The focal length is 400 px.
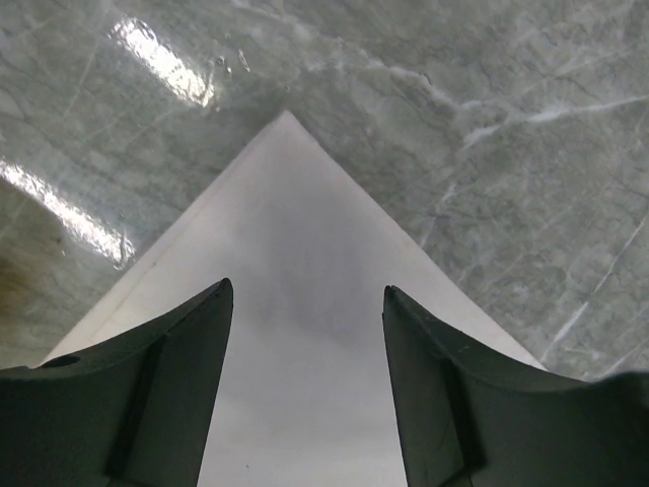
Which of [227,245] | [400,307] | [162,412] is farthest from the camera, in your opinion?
[227,245]

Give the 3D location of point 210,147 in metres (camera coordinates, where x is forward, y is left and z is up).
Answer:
(0.175, 0.050, 0.044)

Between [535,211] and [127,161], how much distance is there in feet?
0.700

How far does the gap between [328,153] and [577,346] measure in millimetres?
215

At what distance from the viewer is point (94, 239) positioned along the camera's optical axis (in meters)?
0.174

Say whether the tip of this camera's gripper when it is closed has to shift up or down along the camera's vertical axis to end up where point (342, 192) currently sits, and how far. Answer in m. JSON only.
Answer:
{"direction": "up", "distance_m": 0.044}

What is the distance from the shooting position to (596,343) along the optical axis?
26.6 cm

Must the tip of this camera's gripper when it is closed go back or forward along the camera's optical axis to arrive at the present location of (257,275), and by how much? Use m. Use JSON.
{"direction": "forward", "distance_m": 0.047}

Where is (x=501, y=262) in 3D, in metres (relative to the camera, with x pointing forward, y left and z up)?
(0.229, -0.103, -0.009)

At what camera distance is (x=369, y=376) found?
0.229 metres

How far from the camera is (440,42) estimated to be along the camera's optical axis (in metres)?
0.186

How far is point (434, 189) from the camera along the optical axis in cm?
20.6

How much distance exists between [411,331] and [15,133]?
169mm

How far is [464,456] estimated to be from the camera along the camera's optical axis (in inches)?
2.58

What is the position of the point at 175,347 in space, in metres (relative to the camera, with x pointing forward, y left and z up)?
(0.094, 0.035, -0.024)

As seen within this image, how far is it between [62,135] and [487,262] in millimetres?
218

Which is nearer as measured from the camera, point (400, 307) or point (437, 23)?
point (400, 307)

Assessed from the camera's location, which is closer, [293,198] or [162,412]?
[162,412]

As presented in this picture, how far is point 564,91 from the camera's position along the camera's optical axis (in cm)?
20.8

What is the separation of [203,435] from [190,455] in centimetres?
1.2

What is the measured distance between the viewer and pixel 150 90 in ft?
0.536

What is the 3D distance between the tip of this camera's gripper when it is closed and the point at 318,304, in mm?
61

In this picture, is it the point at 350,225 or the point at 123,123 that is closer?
the point at 123,123

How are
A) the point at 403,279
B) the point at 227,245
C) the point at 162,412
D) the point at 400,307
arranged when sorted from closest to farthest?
the point at 162,412 < the point at 400,307 < the point at 227,245 < the point at 403,279

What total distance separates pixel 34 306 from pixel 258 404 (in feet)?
0.386

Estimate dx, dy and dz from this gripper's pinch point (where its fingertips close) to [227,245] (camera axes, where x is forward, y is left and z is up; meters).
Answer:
(0.039, 0.039, 0.018)

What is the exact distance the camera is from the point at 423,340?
0.093 m
